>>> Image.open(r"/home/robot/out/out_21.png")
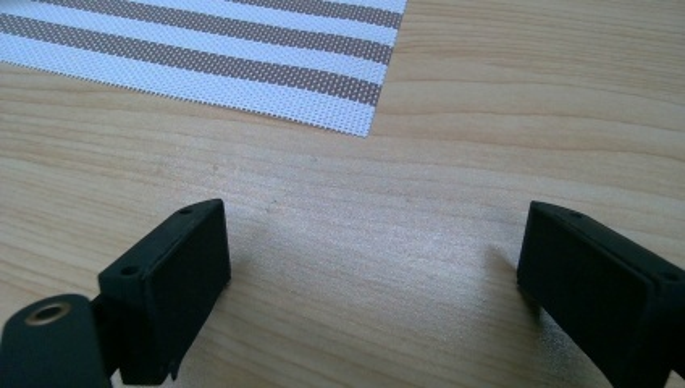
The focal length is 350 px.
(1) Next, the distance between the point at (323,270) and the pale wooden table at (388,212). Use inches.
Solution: 1.1 inches.
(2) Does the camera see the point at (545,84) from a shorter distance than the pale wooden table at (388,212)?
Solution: Nope.
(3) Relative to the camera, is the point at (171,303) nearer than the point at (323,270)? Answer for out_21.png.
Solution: Yep.
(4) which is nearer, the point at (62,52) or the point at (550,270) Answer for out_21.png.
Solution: The point at (550,270).
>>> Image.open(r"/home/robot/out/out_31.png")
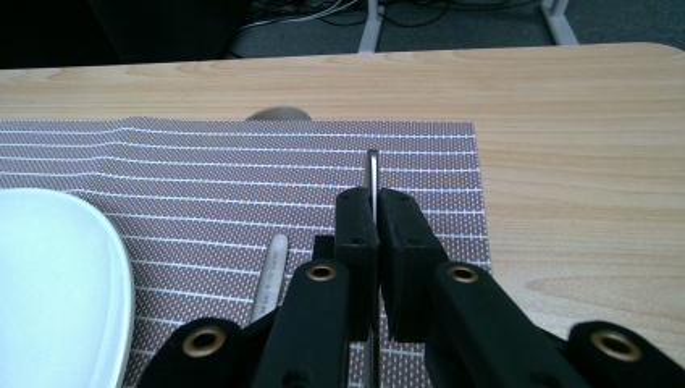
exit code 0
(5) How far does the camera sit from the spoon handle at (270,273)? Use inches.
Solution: 6.1 inches.
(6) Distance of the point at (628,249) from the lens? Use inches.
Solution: 5.6 inches.
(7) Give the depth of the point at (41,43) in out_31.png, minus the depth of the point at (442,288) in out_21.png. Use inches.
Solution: 40.4 inches.
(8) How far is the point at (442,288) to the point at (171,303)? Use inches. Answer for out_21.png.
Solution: 2.7 inches.
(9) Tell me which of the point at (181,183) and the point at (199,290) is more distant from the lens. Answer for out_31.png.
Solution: The point at (181,183).
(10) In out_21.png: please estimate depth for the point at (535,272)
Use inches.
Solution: 3.2 inches.
